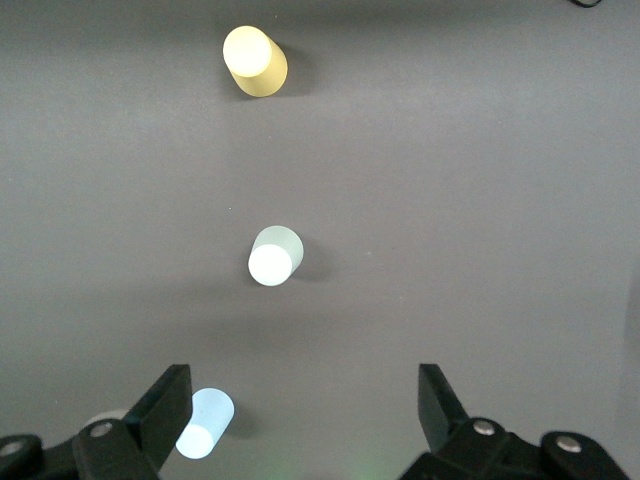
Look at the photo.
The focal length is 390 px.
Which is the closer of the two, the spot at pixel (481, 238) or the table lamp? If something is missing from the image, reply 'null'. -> null
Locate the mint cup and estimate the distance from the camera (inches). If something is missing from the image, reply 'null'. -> (275, 254), 19.6 inches
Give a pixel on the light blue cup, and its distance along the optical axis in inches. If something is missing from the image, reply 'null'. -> (205, 423), 22.4 inches
